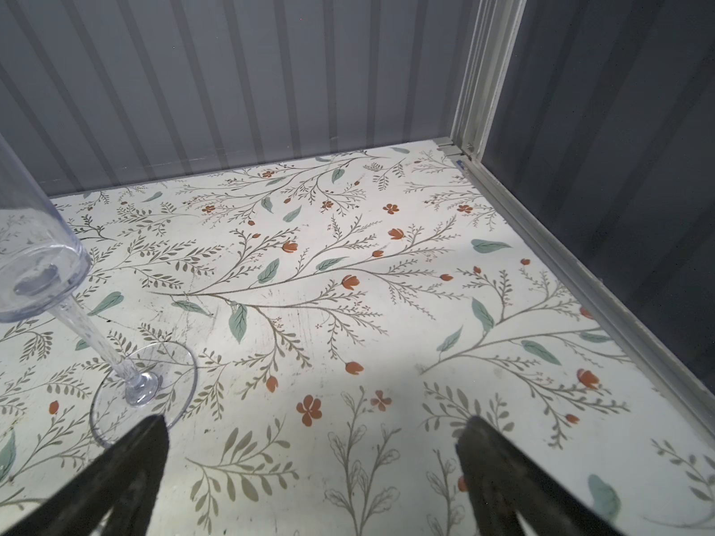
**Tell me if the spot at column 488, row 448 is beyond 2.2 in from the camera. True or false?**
True.

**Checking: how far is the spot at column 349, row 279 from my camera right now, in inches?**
10.4 in.

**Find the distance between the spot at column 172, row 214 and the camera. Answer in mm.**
331 mm.

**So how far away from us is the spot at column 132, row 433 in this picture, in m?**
0.074 m.

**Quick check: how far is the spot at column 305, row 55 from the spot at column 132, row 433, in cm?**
41.7 cm.

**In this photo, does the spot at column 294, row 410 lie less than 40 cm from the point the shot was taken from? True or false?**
True.

